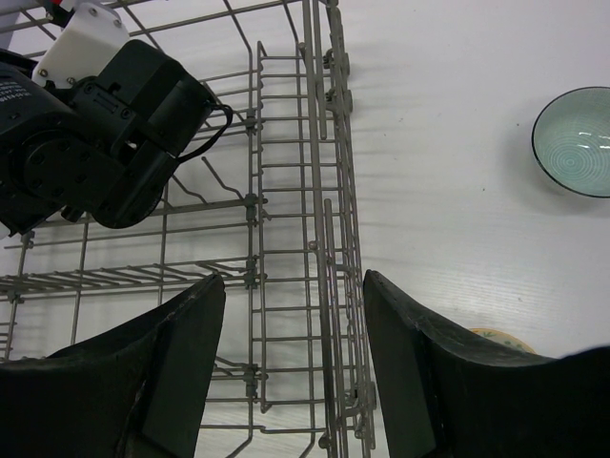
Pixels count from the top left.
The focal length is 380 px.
Q1. Point <596, 201> is how far from the camera?
Options: 38.5cm | 17.9cm
A1. 38.5cm

Q2. I'd like the distance from the camera to point <475, 240>.
Options: 39.9cm | 72.3cm | 130.9cm
A2. 39.9cm

Q3. How far off is point <596, 201> from point <488, 310>?
Options: 15.9cm | 34.1cm
A3. 15.9cm

Q4. Say whether point <404, 50> is located less than 20cm from the camera that shot this.
Options: No | Yes
A4. No

Q5. How far into the scene is point <488, 310>, counting from the camera?
Options: 56.5cm | 38.1cm | 83.7cm
A5. 38.1cm

